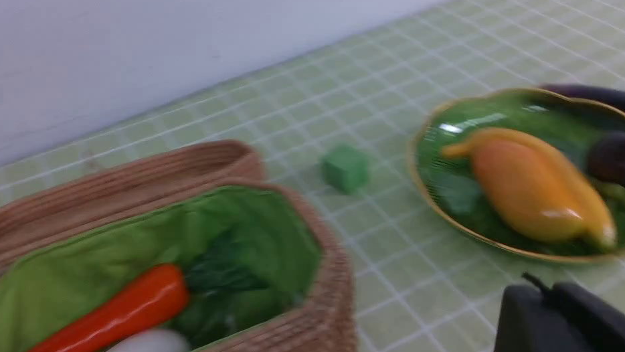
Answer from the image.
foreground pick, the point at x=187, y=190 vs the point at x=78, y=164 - the point at x=187, y=190
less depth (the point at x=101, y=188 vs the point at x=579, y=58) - the point at x=101, y=188
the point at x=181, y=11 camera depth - 687 mm
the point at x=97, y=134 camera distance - 726 mm
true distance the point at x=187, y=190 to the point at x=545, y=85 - 431 mm
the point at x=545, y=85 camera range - 680 mm
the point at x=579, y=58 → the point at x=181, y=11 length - 496 mm
